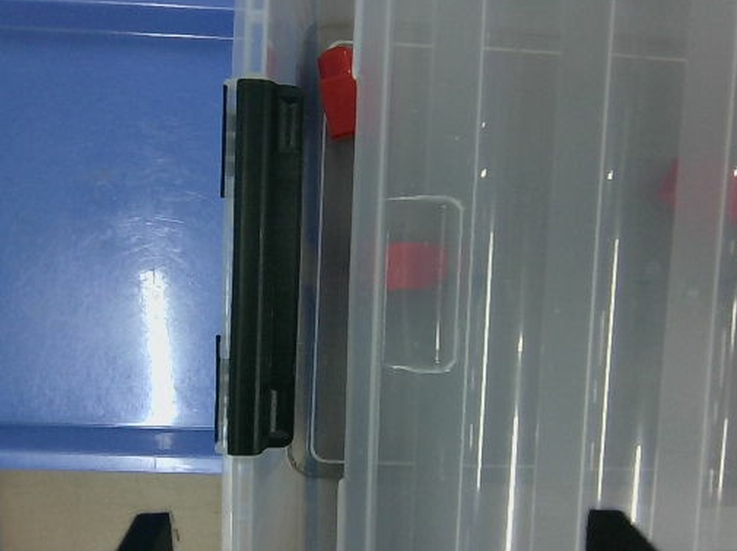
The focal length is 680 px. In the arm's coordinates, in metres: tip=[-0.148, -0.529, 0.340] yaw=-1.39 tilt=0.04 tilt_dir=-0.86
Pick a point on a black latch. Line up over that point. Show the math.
Black latch: pixel (266, 155)
Spot straight below the gripper: (333, 314)
Gap right in the picture ≈ -0.038 m
Gap up in the picture ≈ 0.100 m
Picture right, in the arm's axes = (cos(yaw), sin(yaw)) = (cos(-1.39), sin(-1.39)) = (0.180, -0.984)
Picture up, in the arm's axes = (-sin(yaw), cos(yaw)) = (0.984, 0.180)
Move = gap right * picture right + gap up * picture up = -0.038 * (0.180, -0.984) + 0.100 * (0.984, 0.180) = (0.092, 0.055) m
New position = tip + move = (-0.148, -0.529) + (0.092, 0.055) = (-0.056, -0.474) m
Length of the move = sqrt(0.092^2 + 0.055^2) = 0.107 m
Lined up before moving (within 0.02 m)? 0.107 >= 0.02, so no
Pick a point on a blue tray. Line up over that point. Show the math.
Blue tray: pixel (59, 206)
Spot straight below the gripper: (333, 314)
Gap right in the picture ≈ -0.197 m
Gap up in the picture ≈ 0.080 m
Picture right, in the arm's axes = (cos(yaw), sin(yaw)) = (cos(-1.39), sin(-1.39)) = (0.180, -0.984)
Picture up, in the arm's axes = (-sin(yaw), cos(yaw)) = (0.984, 0.180)
Move = gap right * picture right + gap up * picture up = -0.197 * (0.180, -0.984) + 0.080 * (0.984, 0.180) = (0.043, 0.208) m
New position = tip + move = (-0.148, -0.529) + (0.043, 0.208) = (-0.105, -0.321) m
Length of the move = sqrt(0.043^2 + 0.208^2) = 0.212 m
Lined up before moving (within 0.02 m)? 0.212 >= 0.02, so no
